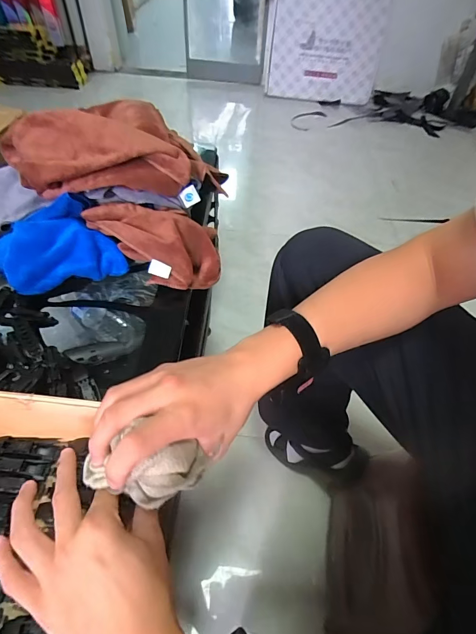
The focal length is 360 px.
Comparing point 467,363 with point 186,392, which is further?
point 467,363

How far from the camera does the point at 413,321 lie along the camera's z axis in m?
0.377

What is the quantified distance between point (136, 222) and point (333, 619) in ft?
2.507

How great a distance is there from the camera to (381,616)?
53.3 centimetres

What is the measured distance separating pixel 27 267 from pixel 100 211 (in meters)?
0.139

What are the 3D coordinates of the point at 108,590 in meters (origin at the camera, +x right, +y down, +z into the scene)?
(-0.084, 0.178, 0.231)

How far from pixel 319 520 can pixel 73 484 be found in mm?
670

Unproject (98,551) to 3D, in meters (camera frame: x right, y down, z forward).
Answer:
(-0.094, 0.159, 0.241)

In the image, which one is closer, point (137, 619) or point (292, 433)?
point (137, 619)

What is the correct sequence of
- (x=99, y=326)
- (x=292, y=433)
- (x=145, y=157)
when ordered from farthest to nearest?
(x=99, y=326) > (x=292, y=433) > (x=145, y=157)

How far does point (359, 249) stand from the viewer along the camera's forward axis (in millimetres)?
458

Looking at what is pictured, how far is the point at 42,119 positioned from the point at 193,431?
0.509 meters

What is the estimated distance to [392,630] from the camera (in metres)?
0.507

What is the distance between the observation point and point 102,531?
249mm

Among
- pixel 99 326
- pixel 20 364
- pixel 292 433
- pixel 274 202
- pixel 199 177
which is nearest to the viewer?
pixel 20 364

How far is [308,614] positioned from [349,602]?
140mm

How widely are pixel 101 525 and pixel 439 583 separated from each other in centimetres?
43.2

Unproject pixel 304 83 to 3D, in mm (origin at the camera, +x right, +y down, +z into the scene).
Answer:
(466, -1626, 2469)

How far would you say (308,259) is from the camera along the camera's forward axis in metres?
0.466

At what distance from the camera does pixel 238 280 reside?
4.069 feet

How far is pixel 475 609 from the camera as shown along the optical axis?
40.8 cm

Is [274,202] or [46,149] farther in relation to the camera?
[274,202]

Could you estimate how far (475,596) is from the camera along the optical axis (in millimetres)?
419
